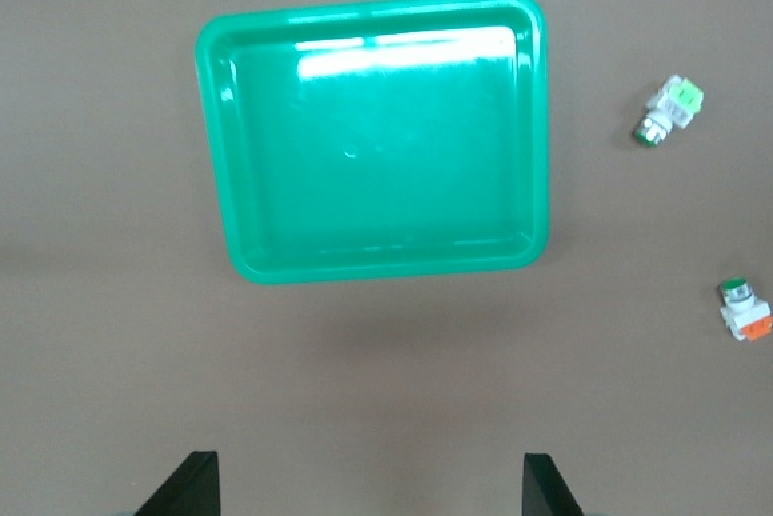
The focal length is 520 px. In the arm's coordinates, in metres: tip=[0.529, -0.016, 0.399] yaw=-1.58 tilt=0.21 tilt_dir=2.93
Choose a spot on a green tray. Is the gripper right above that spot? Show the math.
Green tray: at (379, 138)
Where the gripper would land: (411, 217)
Offset right in the image ~ -0.033 m
Offset up in the image ~ 0.083 m
Image right, in the arm's axes = (cos(yaw), sin(yaw)) = (cos(-1.58), sin(-1.58)) = (-0.009, -1.000)
Image up, in the arm's axes = (-sin(yaw), cos(yaw)) = (1.000, -0.009)
Move = offset right * image right + offset up * image up = -0.033 * (-0.009, -1.000) + 0.083 * (1.000, -0.009) = (0.083, 0.032) m
Target = tip + move = (0.529, -0.016) + (0.083, 0.032) = (0.612, 0.016) m
Length of the move = sqrt(0.083**2 + 0.032**2) = 0.089 m
Lined up (within 0.02 m)? 0.089 >= 0.02, so no
